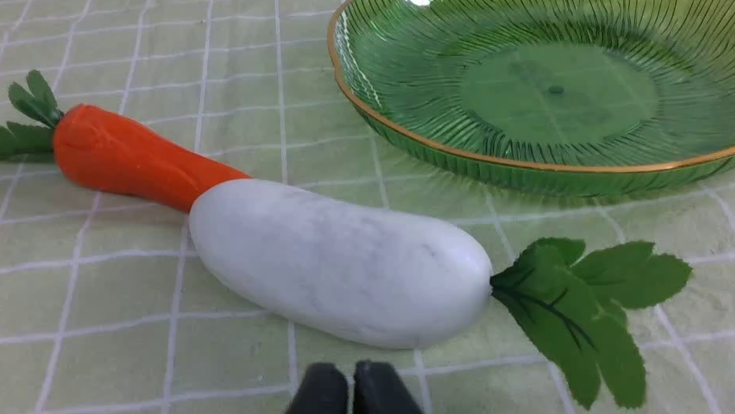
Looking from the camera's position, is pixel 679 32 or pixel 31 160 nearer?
pixel 31 160

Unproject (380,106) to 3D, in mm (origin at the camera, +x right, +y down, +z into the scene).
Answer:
(7, -54, 386)

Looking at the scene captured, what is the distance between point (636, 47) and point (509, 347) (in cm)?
24.2

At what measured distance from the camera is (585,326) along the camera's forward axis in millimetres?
222

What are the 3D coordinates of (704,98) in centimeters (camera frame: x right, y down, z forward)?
(17.7, -5.6, 38.8)

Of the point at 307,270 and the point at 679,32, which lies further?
the point at 679,32

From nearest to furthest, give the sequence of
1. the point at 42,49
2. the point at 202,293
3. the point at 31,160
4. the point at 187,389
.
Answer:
the point at 187,389 → the point at 202,293 → the point at 31,160 → the point at 42,49

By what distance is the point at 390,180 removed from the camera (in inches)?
13.87

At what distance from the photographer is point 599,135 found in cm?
37.2

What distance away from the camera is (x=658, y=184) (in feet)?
0.998

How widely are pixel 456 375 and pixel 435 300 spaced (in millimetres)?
42

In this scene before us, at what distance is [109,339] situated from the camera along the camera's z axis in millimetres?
283

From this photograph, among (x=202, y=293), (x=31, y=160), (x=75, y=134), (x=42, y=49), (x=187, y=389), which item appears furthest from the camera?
(x=42, y=49)

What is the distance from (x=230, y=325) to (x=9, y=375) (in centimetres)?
8.7

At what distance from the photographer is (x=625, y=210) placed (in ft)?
1.066

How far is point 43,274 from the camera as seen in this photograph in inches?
12.35

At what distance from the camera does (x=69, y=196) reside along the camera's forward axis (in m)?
0.357

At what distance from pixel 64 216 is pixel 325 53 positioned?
0.196 metres

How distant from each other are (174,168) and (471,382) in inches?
6.46

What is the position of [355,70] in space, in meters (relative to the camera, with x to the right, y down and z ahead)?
(-0.007, -0.074, 0.388)

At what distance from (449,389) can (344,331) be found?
0.043m

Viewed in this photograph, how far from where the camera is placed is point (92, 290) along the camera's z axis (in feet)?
0.998

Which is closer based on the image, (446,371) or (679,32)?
(446,371)
